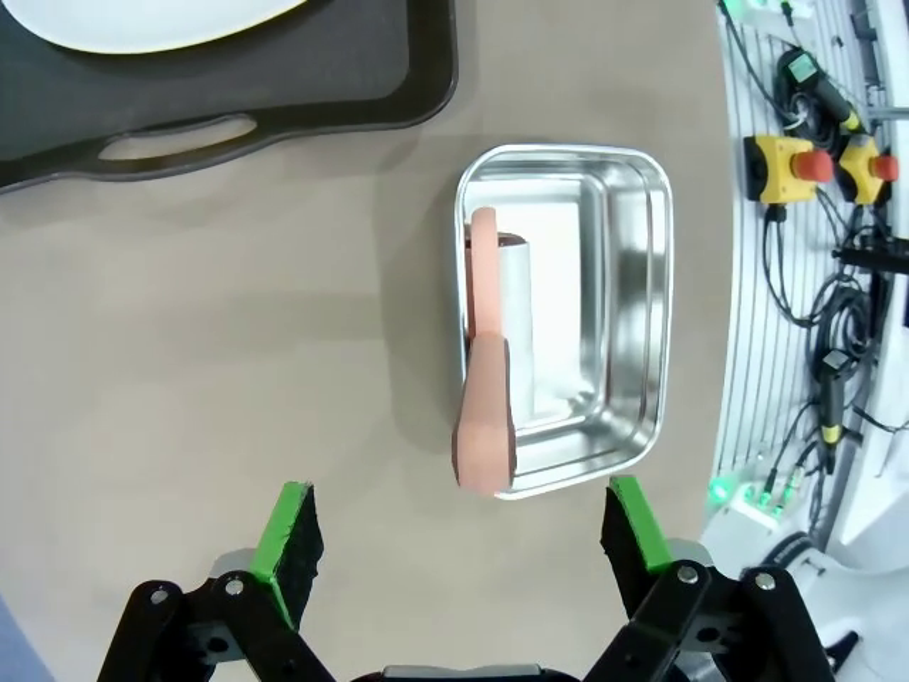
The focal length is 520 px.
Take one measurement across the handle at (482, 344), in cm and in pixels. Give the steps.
Physical span ≈ 13.0 cm
Edge pixels: (482, 208), (482, 495)
Span in pixels = 495 - 208 = 287 px
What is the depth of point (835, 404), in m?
0.63
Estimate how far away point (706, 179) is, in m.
0.33
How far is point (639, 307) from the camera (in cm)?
29.9
